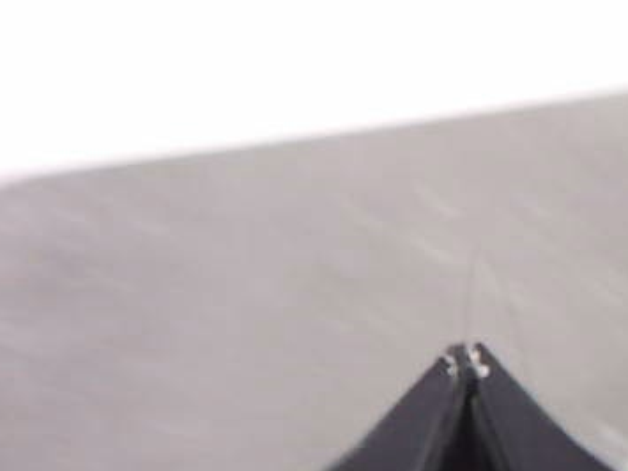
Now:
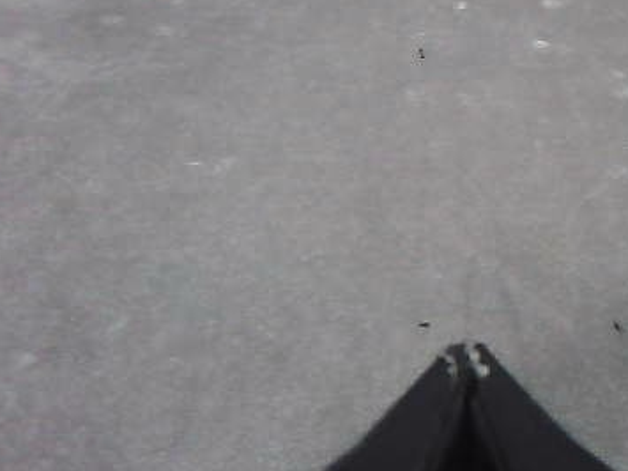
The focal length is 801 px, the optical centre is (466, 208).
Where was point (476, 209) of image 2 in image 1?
hidden
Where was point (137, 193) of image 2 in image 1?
[124, 463]
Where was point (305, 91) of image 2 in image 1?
[252, 331]
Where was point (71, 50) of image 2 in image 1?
[43, 316]
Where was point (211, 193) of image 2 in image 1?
[186, 453]
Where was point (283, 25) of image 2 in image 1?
[226, 261]
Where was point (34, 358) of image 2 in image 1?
out of view
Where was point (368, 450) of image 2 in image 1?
on the gripper
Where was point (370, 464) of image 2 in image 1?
on the gripper
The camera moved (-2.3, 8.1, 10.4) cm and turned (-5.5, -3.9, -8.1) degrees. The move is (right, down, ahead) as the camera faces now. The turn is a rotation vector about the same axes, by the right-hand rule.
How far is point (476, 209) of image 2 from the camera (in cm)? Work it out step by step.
Same point in image 1: hidden, so can't triangulate
Depth by eye ≈ 37.6 cm
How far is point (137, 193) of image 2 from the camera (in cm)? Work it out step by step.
Same point in image 1: (124, 463)
Lens distortion: small
Without the rotation = (124, 463) rotated by (5.5, 3.9, 8.1) degrees = (168, 331)
Parallax in y = 331 − 193 = 138 px
Pixels from centre = 331 − 208 = 123 px
Depth = (focal length × move down − pixels from centre × move ahead) ÷ parallax = (801 × 8.1 − 123 × 10.4) ÷ 138 = (6488.1 − 1279.2) ÷ 138 = 5208.9 ÷ 138 = 37.7 cm
